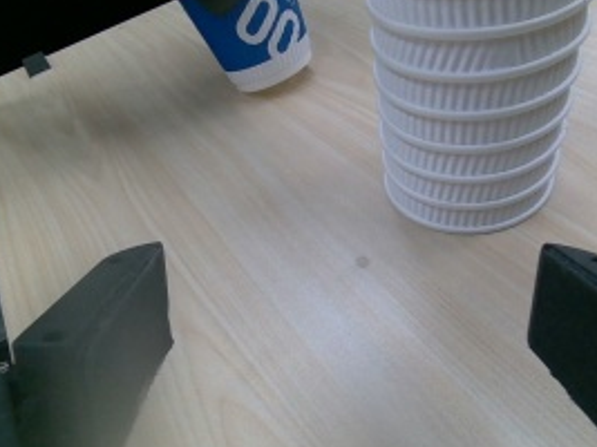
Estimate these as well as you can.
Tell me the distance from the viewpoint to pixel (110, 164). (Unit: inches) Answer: 12.1
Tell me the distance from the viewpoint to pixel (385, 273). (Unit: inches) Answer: 8.1
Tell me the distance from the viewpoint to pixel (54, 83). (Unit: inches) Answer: 16.3
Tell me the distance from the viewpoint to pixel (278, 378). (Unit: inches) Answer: 7.1
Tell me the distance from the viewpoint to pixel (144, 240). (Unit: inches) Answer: 9.9
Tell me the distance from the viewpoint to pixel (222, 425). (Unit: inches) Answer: 6.8
